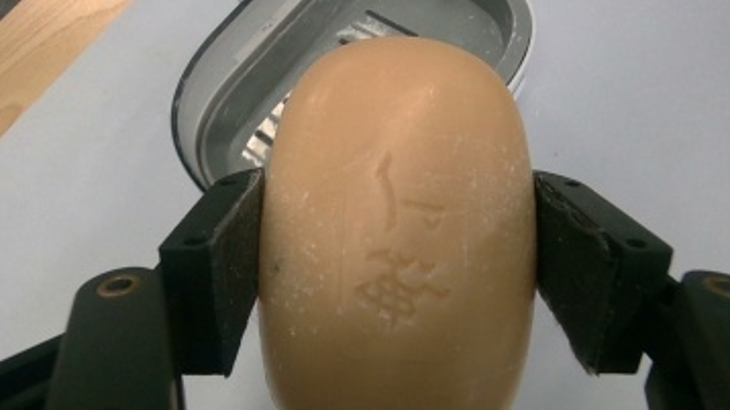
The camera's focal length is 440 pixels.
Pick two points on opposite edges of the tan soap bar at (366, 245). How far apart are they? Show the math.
True size ≈ 5.8 cm
Edges: (261, 241), (532, 252)
Size in the image = √((532 − 261)² + (252 − 241)²) = 271 px
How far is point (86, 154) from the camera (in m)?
0.195
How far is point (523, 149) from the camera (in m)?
0.099
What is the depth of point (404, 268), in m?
0.083
